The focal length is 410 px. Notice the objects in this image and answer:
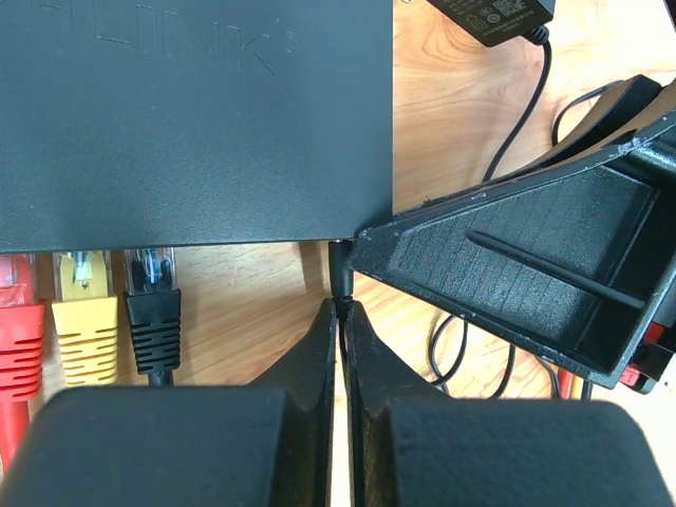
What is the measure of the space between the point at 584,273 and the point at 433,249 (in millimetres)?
43

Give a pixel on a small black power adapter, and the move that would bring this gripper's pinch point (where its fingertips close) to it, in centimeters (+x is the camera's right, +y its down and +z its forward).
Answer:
[491, 16], offset (5.9, -11.6, 1.3)

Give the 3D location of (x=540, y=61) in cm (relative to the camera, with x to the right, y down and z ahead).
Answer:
(9.8, -9.7, 20.4)

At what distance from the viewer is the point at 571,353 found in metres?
0.114

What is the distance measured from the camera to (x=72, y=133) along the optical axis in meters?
0.082

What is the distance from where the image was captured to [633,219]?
0.113 metres

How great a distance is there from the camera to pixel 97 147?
3.32 inches

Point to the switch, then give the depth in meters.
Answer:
(190, 116), 0.093 meters

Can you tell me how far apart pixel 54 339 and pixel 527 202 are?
5.17 inches

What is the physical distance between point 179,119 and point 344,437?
7.8 cm

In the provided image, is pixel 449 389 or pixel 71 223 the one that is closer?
pixel 71 223

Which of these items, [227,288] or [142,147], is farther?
[227,288]

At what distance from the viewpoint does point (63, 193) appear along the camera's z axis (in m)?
0.082

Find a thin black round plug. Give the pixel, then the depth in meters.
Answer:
(340, 269), 0.131 meters

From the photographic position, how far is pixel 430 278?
119mm

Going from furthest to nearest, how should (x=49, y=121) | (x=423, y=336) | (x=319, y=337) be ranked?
(x=423, y=336) → (x=319, y=337) → (x=49, y=121)

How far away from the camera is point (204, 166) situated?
0.315 feet

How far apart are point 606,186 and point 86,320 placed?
0.137 m

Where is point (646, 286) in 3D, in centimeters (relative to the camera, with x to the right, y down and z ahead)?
(7.7, 0.8, 10.5)

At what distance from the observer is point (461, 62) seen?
0.175m
